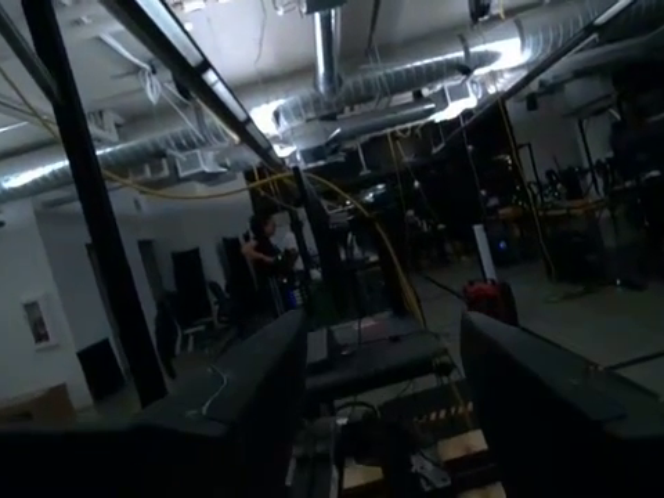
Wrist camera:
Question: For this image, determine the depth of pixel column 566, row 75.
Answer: 471.5 centimeters

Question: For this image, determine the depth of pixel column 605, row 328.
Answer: 308.7 centimeters

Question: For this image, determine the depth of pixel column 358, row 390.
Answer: 103.5 centimeters

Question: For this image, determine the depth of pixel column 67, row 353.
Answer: 476.1 centimeters

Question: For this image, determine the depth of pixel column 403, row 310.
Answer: 143.7 centimeters

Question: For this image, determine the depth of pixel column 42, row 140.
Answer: 397.9 centimeters

